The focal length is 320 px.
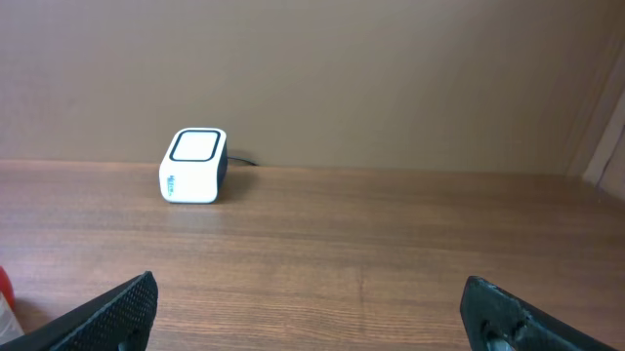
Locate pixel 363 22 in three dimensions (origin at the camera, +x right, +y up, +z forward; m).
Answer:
(0.093, 0.259, 0.539)

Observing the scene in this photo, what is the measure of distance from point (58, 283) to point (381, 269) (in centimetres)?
36.1

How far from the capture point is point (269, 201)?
0.518 metres

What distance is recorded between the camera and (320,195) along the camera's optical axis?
1.773 ft

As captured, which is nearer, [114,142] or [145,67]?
[145,67]

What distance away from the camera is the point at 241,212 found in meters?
0.484

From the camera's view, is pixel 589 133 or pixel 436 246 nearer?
pixel 436 246

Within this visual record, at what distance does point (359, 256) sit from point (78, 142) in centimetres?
60.3

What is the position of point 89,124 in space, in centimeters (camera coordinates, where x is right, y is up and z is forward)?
(-43.3, 9.8, 61.7)

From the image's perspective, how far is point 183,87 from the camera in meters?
0.587

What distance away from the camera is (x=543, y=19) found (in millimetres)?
534

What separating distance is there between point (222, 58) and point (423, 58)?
0.359m

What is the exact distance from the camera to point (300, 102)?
0.597 m

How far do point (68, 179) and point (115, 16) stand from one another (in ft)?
0.990

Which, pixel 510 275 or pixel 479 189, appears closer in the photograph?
pixel 510 275

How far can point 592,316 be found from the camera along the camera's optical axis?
322 millimetres

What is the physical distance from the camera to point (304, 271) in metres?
0.371

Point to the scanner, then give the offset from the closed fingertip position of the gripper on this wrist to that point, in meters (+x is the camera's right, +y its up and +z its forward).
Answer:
[193, 167], offset (-0.177, 0.046, 0.390)
